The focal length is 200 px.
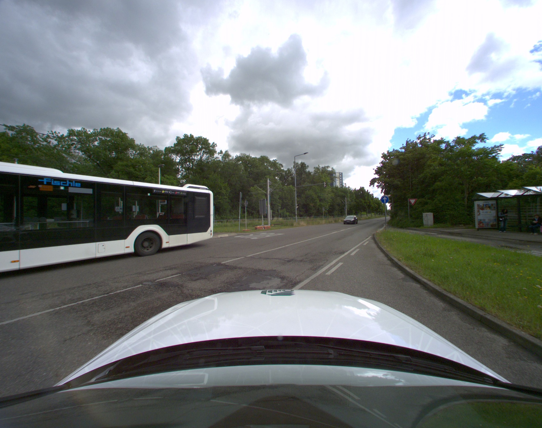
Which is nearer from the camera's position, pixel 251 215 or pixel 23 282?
pixel 23 282

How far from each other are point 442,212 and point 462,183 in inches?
168

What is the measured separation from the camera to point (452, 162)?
61.5ft

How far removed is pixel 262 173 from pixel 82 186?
195 ft

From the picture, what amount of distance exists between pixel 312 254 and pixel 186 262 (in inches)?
183

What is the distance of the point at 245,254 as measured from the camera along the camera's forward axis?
26.7 ft

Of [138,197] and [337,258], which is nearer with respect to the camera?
[337,258]

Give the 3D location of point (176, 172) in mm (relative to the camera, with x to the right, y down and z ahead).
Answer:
(-33157, -13453, 68372)

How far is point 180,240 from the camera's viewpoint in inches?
363

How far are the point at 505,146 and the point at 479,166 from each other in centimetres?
225

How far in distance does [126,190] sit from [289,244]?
7.48 meters

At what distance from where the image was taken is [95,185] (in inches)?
262

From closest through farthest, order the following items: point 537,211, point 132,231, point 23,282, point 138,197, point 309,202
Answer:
point 23,282 → point 132,231 → point 138,197 → point 537,211 → point 309,202

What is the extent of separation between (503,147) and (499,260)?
18.6 m

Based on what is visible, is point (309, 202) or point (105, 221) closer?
point (105, 221)

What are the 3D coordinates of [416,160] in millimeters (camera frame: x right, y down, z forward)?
(19220, -7044, 27621)

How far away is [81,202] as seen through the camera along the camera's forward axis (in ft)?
22.9

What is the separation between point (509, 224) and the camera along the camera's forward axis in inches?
530

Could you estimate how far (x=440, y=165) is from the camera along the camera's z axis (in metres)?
20.5

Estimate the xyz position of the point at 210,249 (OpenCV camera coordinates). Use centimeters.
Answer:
(-305, 172, 956)

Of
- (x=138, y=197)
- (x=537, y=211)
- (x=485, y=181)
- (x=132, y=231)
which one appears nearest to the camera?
(x=132, y=231)

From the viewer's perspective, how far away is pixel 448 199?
19668mm

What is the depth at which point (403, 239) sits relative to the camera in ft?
33.4
